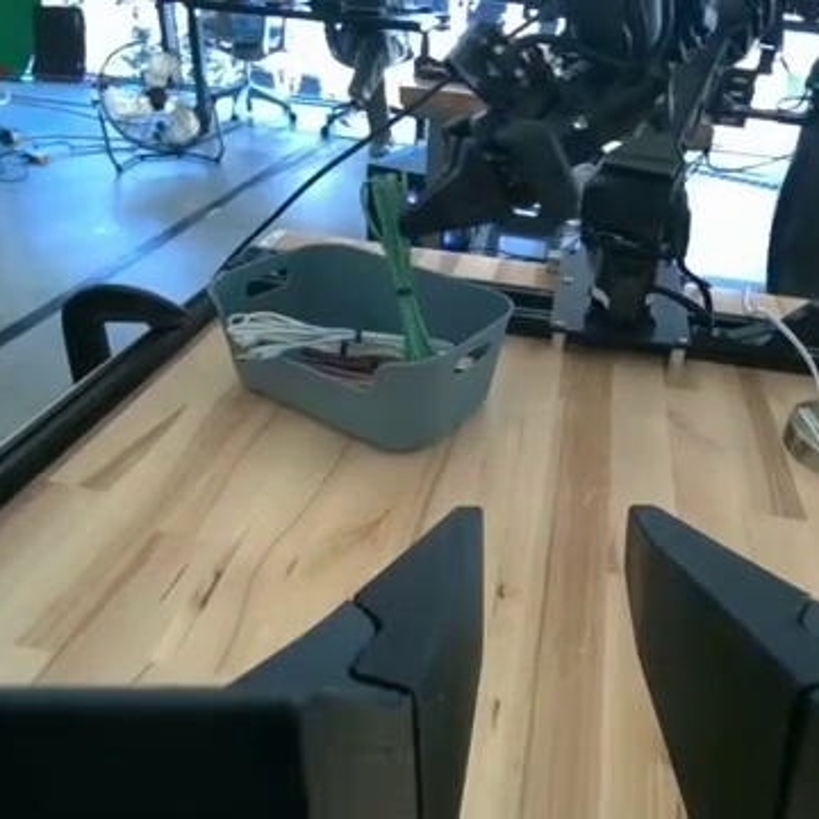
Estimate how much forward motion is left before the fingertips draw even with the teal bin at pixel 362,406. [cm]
Approximately 37.0 cm
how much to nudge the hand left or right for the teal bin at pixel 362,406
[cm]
Left by 9.8 cm
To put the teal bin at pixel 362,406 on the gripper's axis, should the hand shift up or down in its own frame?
Down
